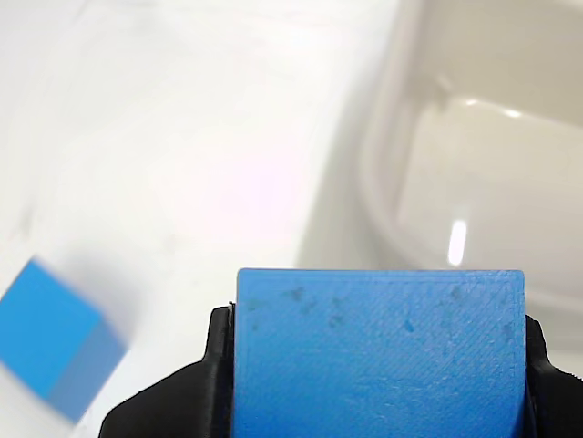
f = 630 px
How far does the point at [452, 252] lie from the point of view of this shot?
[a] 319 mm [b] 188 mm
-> a
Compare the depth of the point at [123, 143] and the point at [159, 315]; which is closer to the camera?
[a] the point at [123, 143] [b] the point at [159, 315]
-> b
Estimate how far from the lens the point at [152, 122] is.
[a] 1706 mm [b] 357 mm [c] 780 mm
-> b
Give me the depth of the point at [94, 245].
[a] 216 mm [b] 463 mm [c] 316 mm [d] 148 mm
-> c
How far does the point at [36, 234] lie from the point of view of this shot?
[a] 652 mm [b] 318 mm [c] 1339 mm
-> b
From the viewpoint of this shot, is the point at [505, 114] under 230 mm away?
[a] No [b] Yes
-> a
